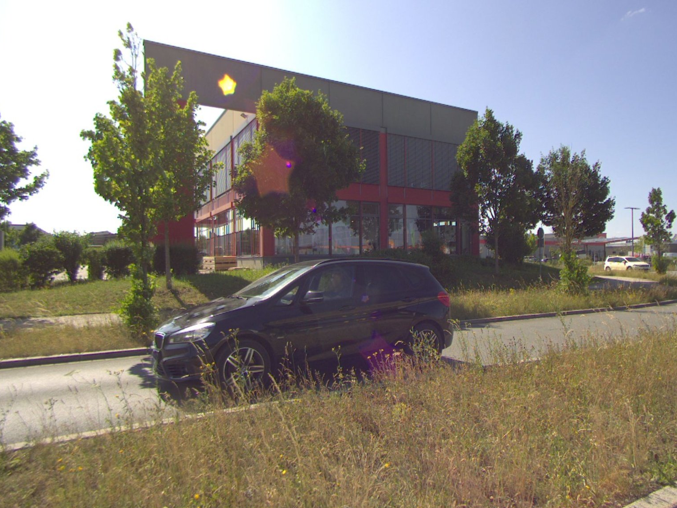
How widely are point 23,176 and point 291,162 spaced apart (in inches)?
346

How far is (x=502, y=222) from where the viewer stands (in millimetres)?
25306

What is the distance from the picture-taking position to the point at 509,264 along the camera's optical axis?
29736 millimetres

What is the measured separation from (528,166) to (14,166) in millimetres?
22825

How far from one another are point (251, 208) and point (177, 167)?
359cm

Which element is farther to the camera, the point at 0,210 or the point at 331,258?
the point at 331,258

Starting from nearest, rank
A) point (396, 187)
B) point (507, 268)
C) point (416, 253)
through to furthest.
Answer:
point (416, 253) → point (507, 268) → point (396, 187)

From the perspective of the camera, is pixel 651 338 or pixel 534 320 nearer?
pixel 651 338

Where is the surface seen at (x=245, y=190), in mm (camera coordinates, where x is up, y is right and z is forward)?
(2303, -3518, 16628)

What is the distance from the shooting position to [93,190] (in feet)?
28.4

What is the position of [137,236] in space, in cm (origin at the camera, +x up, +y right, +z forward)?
(35, -410, 892)

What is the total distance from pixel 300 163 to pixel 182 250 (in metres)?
8.32

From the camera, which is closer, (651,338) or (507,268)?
(651,338)

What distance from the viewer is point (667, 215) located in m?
30.6

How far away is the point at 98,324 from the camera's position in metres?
9.60

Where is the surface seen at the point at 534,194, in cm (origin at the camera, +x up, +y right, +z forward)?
(385, 1327, 2948)

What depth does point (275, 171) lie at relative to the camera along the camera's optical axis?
1641 cm

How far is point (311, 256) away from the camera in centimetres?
2660

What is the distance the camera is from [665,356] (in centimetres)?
517

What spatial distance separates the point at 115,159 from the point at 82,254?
12.7 metres

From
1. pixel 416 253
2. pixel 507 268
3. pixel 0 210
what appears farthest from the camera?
pixel 507 268

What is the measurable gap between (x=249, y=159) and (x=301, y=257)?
31.9 feet

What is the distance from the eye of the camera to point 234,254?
2673cm
